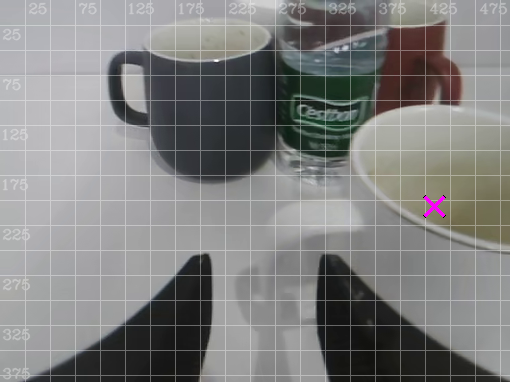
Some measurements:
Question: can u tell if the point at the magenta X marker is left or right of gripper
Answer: right

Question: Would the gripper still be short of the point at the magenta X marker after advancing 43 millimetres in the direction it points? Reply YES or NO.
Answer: YES

